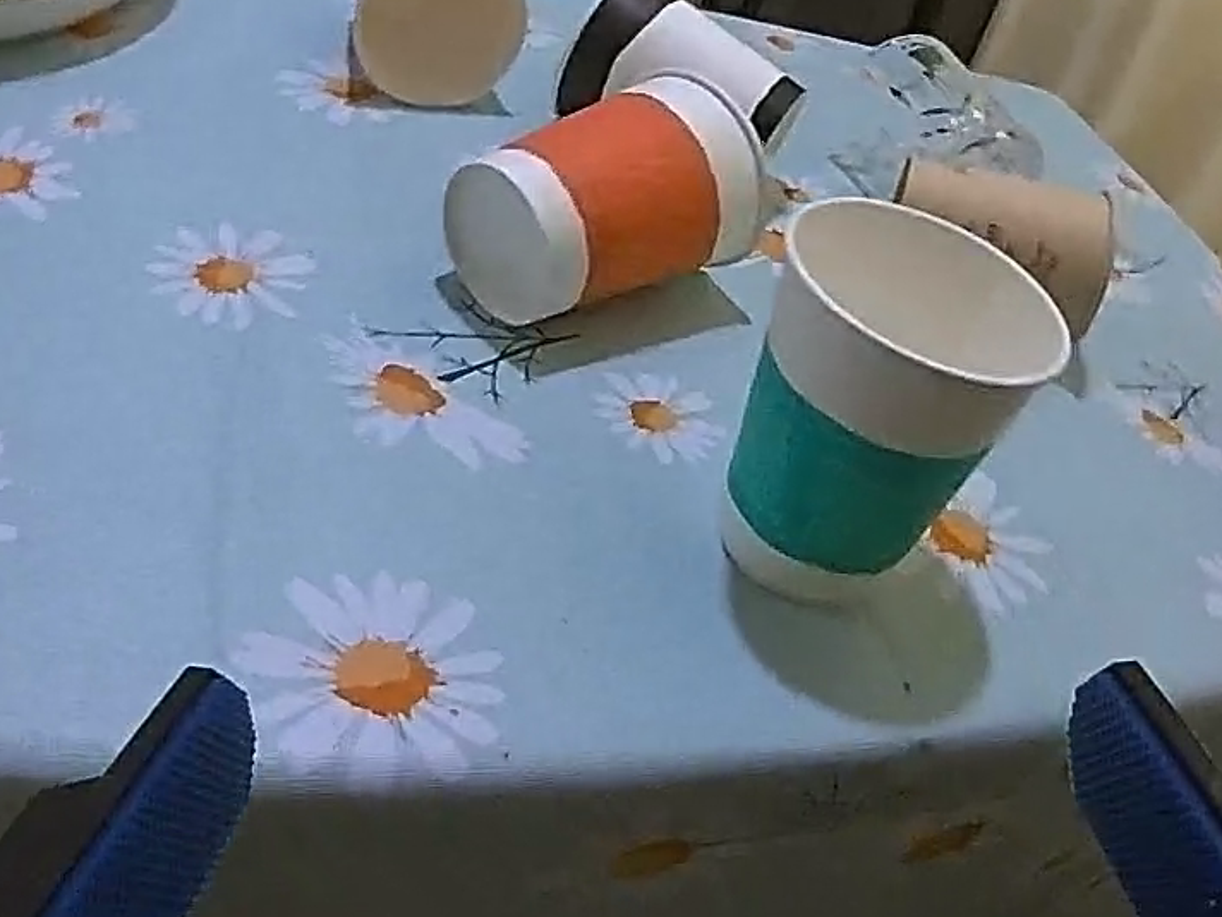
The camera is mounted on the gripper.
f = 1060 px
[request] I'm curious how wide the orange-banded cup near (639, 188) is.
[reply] 0.060 metres
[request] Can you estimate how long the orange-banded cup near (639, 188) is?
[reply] 0.110 metres
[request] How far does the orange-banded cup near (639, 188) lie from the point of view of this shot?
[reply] 0.327 metres
